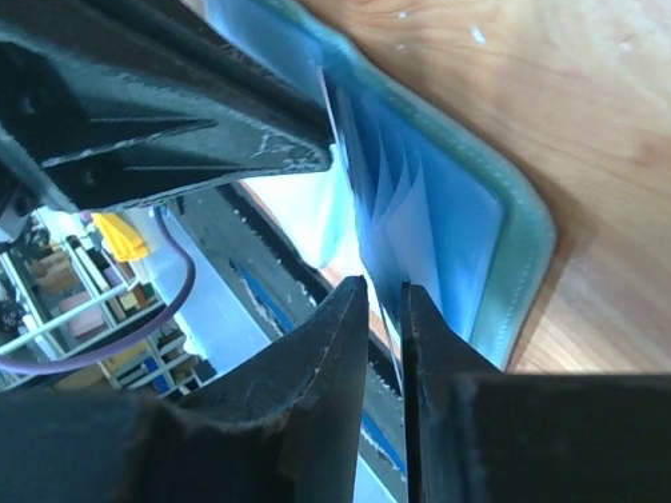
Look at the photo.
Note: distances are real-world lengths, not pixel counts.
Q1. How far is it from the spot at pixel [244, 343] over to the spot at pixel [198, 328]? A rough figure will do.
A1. 239 mm

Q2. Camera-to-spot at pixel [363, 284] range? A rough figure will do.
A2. 143 mm

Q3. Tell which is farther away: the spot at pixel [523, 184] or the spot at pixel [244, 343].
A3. the spot at pixel [244, 343]

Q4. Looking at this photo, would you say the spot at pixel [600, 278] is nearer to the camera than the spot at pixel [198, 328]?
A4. yes

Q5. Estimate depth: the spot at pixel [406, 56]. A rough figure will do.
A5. 140 mm

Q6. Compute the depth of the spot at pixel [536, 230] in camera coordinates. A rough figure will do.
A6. 124 mm

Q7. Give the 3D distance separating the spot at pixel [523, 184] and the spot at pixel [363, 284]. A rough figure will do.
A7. 46 mm

